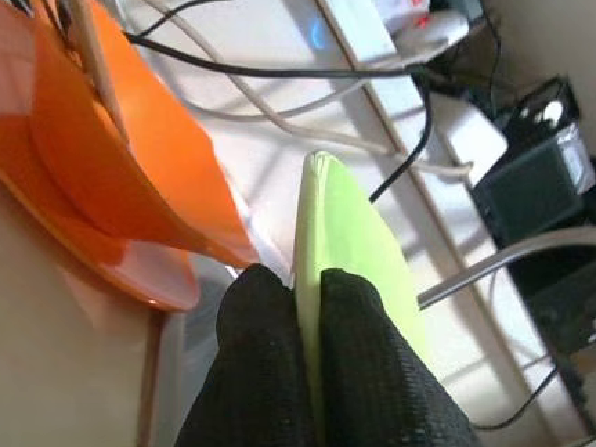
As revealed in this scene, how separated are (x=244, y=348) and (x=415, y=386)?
0.068 feet

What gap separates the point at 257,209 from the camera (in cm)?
59.7

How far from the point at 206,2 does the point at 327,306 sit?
1.550 ft

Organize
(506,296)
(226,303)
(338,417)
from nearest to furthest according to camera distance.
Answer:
(338,417) → (226,303) → (506,296)

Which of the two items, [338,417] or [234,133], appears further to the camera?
[234,133]

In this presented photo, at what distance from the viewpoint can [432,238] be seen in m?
0.640

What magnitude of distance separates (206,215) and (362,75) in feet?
0.718

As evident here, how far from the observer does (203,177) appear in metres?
0.397

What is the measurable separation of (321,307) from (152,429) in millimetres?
195

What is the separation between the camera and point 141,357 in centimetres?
27.0

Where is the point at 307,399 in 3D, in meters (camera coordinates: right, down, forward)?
(0.001, 0.021, 0.064)

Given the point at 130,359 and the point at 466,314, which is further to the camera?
the point at 466,314

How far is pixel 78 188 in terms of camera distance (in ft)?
0.841

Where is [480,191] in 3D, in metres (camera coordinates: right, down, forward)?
(0.223, -0.037, 0.705)

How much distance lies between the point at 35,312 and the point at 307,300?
6.49 inches

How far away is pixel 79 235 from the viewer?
0.826ft

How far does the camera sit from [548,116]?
2.614ft

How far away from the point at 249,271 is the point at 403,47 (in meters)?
0.499

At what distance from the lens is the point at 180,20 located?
48.8 cm

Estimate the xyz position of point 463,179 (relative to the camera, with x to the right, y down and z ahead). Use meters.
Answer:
(0.165, -0.043, 0.575)

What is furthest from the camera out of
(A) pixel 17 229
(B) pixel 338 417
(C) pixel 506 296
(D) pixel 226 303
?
(C) pixel 506 296

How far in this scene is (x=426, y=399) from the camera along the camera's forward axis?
6.2 centimetres

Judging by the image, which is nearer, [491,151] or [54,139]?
[54,139]
